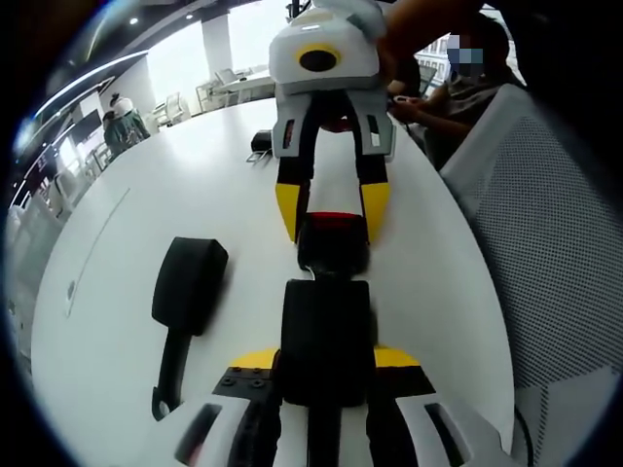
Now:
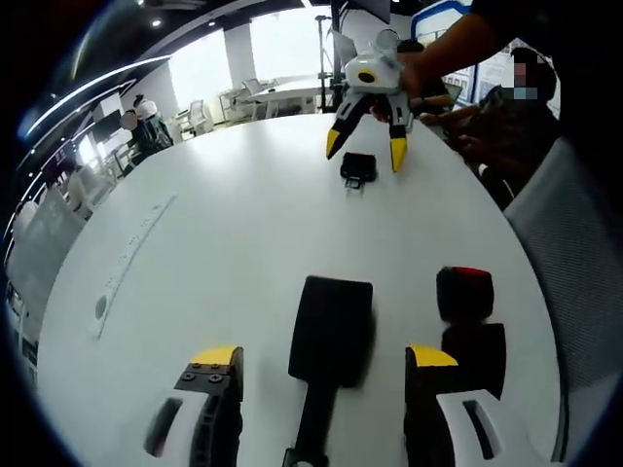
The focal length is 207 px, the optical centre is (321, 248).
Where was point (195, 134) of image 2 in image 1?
[170, 126]
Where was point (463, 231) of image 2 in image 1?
hidden
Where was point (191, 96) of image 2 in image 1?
[168, 91]
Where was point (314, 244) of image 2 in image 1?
[204, 216]
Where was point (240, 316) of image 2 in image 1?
[145, 276]
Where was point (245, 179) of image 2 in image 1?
[178, 168]
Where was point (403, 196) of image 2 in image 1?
hidden
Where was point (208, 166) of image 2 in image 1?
[158, 160]
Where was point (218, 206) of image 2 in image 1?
[153, 194]
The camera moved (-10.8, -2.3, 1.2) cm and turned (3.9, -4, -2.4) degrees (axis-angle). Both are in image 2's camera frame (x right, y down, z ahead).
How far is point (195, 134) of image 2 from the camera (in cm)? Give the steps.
Same point in image 1: (170, 126)
Lens distortion: too large to triangulate
Estimated depth ≈ 284.1 cm
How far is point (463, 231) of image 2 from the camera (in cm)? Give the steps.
Same point in image 1: hidden, so can't triangulate
Estimated depth ≈ 19.9 cm
